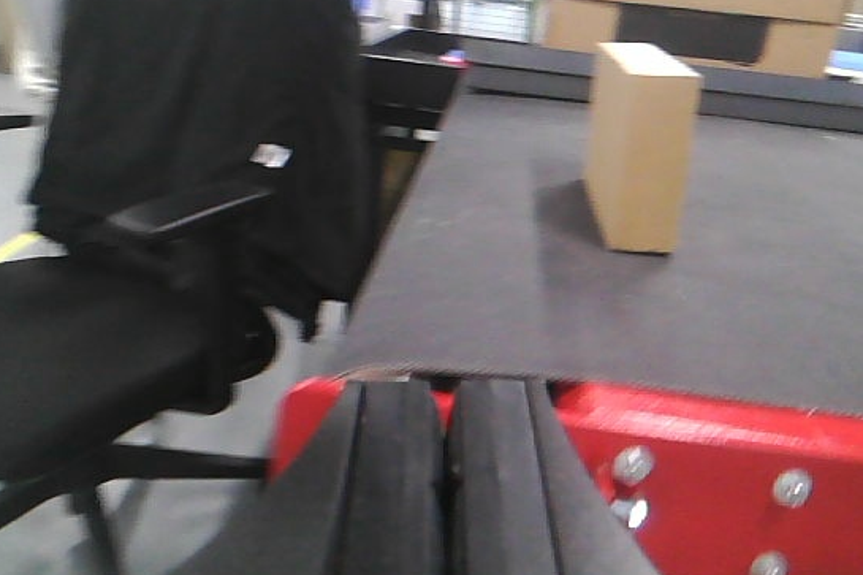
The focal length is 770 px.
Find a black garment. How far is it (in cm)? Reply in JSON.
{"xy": [211, 43], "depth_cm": 115.5}
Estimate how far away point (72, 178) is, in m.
1.293
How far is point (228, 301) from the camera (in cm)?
109.5
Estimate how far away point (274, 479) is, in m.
0.083
